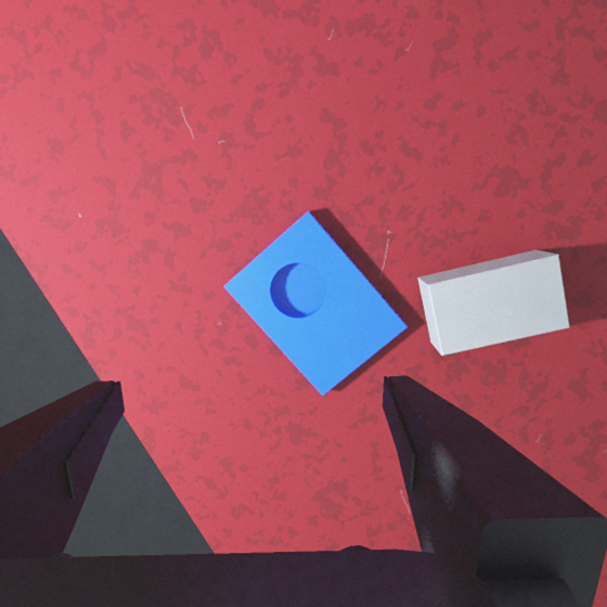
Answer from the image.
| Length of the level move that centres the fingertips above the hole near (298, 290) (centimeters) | 1.1 |
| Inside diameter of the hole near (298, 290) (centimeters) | 4.0 |
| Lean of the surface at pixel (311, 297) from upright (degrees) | 90 |
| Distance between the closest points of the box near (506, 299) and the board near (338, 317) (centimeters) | 1.5 |
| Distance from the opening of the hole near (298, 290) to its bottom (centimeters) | 1.1 |
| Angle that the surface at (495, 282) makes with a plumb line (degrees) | 90 |
